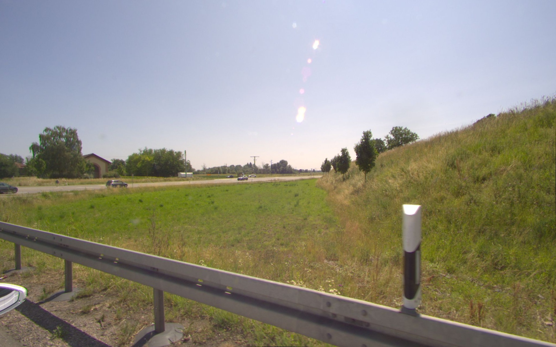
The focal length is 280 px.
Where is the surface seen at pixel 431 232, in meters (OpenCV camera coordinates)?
(6.05, 2.05, 11.26)

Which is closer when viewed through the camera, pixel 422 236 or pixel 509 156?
pixel 422 236

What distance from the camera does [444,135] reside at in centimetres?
2478

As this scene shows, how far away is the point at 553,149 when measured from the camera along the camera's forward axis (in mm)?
11238

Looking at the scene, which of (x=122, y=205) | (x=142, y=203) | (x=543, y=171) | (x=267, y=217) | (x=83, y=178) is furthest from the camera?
(x=83, y=178)

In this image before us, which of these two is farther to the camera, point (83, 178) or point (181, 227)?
point (83, 178)

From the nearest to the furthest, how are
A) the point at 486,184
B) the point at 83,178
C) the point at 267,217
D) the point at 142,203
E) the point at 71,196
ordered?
the point at 486,184 → the point at 267,217 → the point at 142,203 → the point at 71,196 → the point at 83,178

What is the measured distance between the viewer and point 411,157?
2571 centimetres

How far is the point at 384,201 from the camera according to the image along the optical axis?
17254 mm

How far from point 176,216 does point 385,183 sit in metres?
16.4

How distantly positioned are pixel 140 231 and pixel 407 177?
17.7 meters

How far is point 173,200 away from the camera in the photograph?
35.5 m

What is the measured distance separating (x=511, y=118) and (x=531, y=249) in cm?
1167

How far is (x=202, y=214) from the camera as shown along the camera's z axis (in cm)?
2440

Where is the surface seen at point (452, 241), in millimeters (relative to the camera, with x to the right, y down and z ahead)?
(6272, 2175, 10253)

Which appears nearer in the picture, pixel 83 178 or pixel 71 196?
pixel 71 196

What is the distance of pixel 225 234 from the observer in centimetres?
1702

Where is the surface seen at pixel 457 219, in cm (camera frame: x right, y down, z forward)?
(696, 154, 1104)

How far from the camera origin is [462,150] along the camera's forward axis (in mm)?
16460

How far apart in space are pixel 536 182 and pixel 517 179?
120 cm

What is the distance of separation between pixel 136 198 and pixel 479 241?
39109 mm

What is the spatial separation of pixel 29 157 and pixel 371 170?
70208 millimetres

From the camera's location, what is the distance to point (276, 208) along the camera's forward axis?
28291 mm
